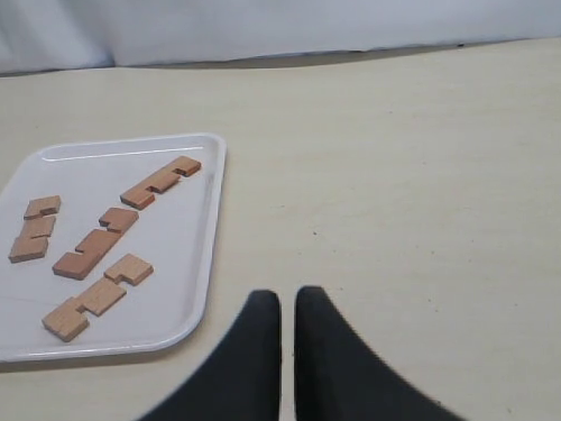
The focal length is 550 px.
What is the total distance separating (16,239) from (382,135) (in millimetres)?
325

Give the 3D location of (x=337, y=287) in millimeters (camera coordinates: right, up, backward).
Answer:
(37, -51, -367)

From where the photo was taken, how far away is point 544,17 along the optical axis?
0.640m

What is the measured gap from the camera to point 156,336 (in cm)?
34.1

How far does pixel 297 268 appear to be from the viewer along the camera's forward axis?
1.257 feet

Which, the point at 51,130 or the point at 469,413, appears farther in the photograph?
the point at 51,130

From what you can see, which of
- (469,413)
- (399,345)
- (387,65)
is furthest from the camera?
(387,65)

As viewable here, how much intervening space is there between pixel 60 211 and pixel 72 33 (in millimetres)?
307

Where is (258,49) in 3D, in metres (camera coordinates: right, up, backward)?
(-0.026, 0.191, -0.656)

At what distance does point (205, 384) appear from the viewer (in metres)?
0.077

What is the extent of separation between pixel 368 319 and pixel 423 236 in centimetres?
9.0

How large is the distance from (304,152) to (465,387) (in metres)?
0.258

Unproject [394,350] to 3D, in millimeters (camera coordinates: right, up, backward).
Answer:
(66, -81, -325)

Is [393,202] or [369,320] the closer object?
[369,320]

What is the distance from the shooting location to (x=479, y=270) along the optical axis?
375mm

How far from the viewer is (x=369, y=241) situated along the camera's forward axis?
0.402 metres

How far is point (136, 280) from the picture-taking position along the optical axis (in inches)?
14.93

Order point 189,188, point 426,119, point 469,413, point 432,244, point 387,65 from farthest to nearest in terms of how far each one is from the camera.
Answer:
1. point 387,65
2. point 426,119
3. point 189,188
4. point 432,244
5. point 469,413

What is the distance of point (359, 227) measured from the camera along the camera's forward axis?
41.5cm

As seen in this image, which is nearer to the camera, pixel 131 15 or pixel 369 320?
pixel 369 320

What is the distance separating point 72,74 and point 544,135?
0.531 meters

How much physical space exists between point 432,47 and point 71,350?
0.522m

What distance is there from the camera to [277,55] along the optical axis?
66.3cm
